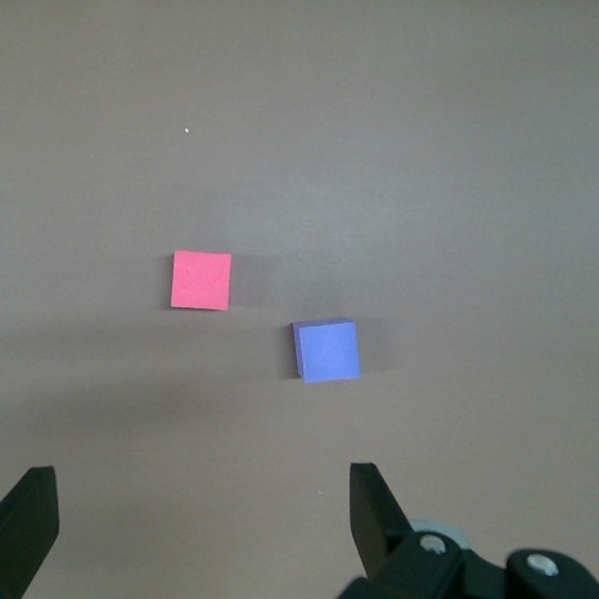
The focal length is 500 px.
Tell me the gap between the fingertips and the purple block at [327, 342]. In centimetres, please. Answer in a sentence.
The separation between the fingertips and the purple block at [327, 342] measures 37.4 cm.
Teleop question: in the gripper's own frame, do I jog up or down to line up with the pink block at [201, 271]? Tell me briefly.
Move up.
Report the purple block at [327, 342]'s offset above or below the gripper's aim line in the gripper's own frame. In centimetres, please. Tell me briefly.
Go 3.4 cm down.
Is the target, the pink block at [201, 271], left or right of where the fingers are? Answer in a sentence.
To grasp the pink block at [201, 271], the jaws have to slide left.
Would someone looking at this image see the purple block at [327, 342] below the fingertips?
No.
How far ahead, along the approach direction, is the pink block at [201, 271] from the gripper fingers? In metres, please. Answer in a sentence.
In the pointing direction, the distance still to close between the jaws and the pink block at [201, 271] is 0.363 m.
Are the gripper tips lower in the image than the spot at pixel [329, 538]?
No.
